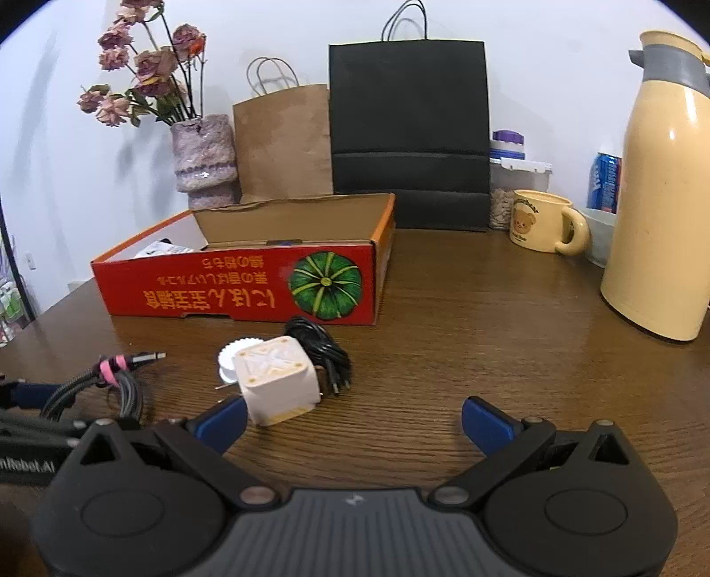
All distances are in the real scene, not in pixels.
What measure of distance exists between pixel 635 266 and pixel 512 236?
0.775ft

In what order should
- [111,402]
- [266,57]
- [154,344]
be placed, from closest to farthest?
[111,402], [154,344], [266,57]

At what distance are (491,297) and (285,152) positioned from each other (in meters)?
0.46

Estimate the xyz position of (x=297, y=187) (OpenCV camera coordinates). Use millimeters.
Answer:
(-110, -243, 563)

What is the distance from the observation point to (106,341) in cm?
27.1

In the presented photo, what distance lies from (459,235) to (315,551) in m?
0.50

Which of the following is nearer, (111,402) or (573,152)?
(111,402)

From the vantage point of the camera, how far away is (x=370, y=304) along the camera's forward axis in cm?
25.7

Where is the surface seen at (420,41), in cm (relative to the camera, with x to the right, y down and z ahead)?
(9.7, -43.0, 36.7)

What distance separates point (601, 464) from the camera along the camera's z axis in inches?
2.18

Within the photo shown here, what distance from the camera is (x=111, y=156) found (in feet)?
2.16

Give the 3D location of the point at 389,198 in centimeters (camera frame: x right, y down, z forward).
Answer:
(4.3, -16.3, 41.9)

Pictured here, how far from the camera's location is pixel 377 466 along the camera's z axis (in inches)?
6.16

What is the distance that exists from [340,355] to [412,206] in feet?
1.25

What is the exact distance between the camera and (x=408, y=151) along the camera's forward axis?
464 millimetres

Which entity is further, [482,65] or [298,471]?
[482,65]

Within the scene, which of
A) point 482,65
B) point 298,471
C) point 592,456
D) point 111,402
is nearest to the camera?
point 592,456

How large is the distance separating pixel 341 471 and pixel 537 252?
1.331 feet

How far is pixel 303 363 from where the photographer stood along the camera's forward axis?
0.596ft

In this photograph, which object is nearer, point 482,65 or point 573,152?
point 482,65

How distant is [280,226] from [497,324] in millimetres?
344

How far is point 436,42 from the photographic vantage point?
36.1cm

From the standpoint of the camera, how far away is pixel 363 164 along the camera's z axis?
488 mm
